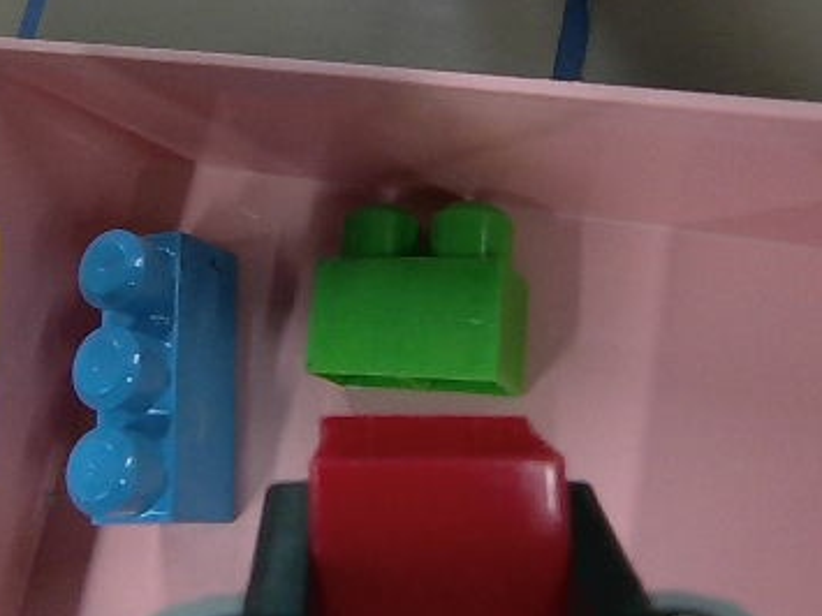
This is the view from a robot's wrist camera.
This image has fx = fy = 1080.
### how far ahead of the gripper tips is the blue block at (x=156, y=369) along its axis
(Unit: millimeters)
About 182 millimeters, forward only.

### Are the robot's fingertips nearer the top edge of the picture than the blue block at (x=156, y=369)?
No.

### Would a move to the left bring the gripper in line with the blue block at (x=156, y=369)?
yes

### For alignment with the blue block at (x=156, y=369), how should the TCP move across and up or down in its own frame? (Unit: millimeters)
Go 74 millimeters to the left and 30 millimeters down.

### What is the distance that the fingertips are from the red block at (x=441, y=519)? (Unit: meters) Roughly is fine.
Distance is 0.03 meters.

